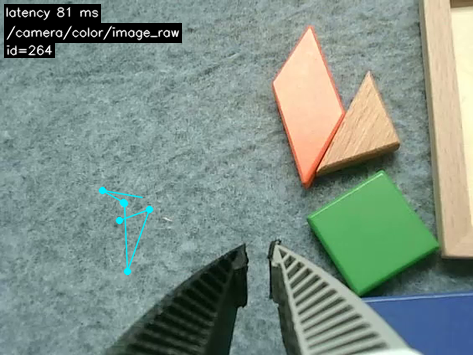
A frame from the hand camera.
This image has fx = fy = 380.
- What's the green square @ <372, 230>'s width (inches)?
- The green square @ <372, 230>: about 1.4 in.
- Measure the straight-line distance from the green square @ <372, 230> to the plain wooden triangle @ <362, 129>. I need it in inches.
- approx 1.6 in
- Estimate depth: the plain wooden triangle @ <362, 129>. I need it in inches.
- Maybe 5.9 in.
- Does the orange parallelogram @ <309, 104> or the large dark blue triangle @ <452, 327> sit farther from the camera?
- The orange parallelogram is the farther one.
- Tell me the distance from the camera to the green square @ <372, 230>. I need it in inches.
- I'd say 5.5 in.
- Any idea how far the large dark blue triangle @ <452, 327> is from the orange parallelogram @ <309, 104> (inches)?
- Roughly 3.9 in in a straight line.
